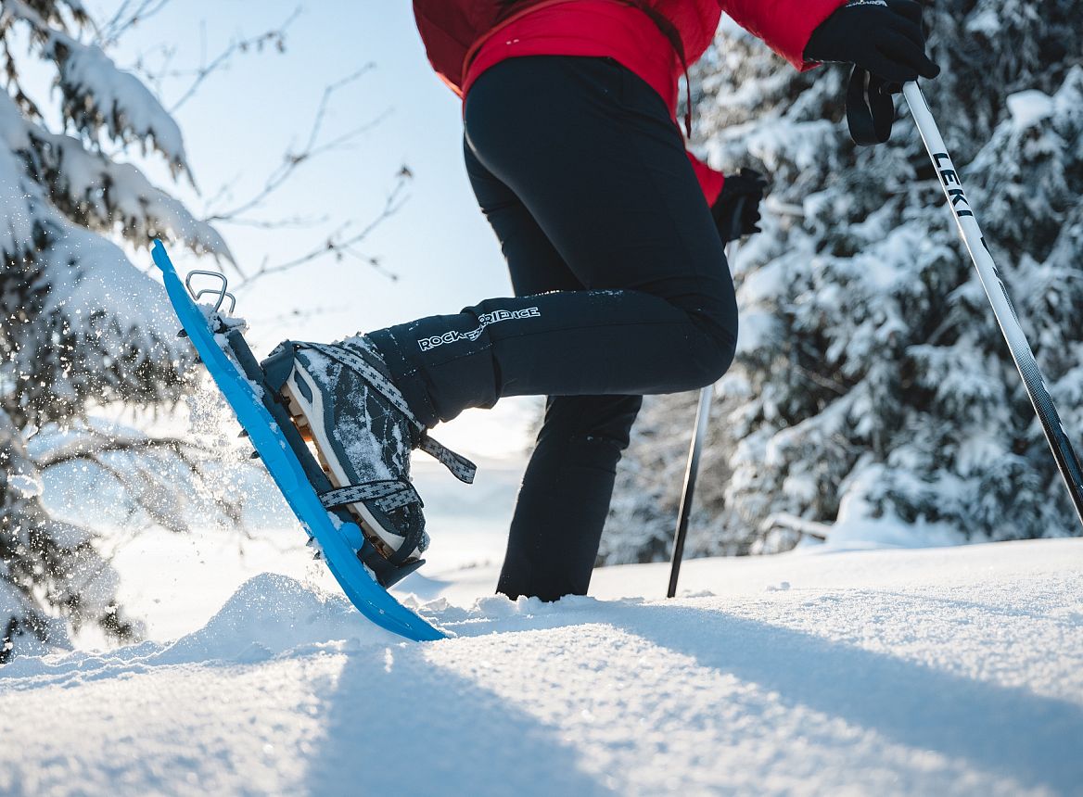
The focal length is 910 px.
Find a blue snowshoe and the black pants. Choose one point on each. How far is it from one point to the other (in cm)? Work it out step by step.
Blue snowshoe: at (341, 438), depth ~ 100.2 cm
Black pants: at (574, 295), depth ~ 109.8 cm
Offset across the image ~ 31.1 cm
Depth offset = 109.8 - 100.2 = 9.6 cm
Straight-line distance = sqrt(offset across the image**2 + depth offset**2) = sqrt(31.1**2 + 9.6**2) = 32.5 cm
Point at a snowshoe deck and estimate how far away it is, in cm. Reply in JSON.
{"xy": [292, 461], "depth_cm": 100.4}
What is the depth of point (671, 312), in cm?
112.4
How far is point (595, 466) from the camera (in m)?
1.40
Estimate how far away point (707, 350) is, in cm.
114.7
